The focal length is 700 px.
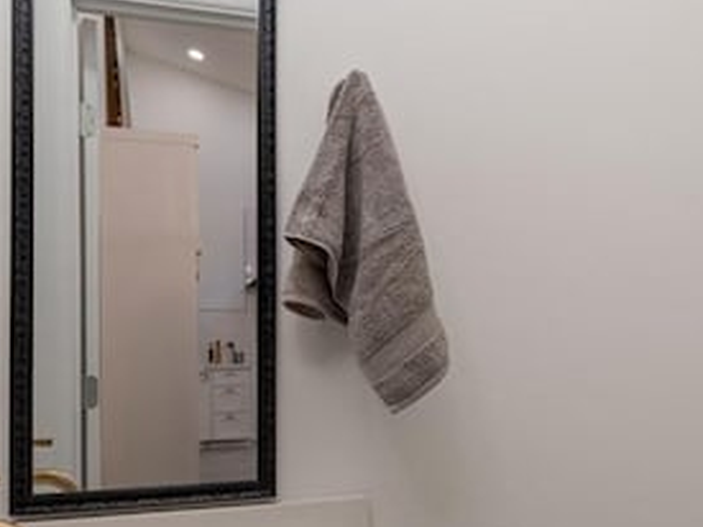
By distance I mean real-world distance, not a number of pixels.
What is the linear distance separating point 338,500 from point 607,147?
773 mm

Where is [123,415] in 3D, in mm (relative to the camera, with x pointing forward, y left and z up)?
(1045, 319, -224)

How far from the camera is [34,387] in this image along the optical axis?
1.02m

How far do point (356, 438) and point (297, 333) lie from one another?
193 mm

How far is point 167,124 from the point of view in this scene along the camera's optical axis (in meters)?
1.10

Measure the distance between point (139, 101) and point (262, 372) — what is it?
432mm

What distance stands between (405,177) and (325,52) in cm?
23

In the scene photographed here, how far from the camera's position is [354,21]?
1.18 meters

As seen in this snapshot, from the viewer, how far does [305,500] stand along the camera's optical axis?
1078mm

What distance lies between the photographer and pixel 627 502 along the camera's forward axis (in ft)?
3.88

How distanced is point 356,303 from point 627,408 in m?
0.56

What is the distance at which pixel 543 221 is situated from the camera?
3.96 ft

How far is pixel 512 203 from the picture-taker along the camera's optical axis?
120 cm

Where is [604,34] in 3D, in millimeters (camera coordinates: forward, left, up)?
(1266, -466, 411)

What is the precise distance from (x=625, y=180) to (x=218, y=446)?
836mm

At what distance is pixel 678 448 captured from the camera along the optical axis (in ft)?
3.97

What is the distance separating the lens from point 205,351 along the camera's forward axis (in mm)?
1078

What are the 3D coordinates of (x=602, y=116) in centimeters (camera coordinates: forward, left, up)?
(125, -46, 26)
